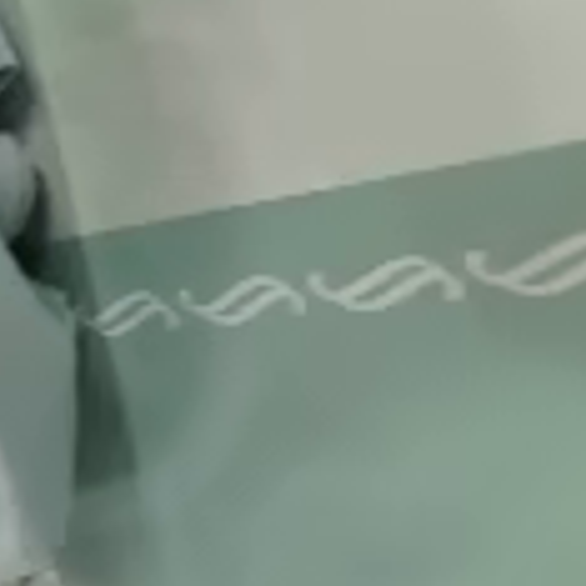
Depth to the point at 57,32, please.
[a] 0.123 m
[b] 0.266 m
[b]
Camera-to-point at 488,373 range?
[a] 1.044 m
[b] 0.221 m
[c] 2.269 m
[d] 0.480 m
[b]
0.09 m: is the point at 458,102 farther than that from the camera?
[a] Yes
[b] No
[a]
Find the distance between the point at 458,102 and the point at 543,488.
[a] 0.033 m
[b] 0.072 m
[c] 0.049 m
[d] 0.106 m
[b]
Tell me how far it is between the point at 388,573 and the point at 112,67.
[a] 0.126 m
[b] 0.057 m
[a]
